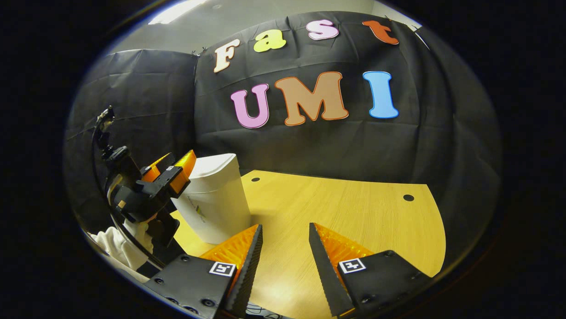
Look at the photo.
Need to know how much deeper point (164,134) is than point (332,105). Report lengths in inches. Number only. 7
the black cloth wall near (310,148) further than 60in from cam No.
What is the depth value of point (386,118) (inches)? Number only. 23
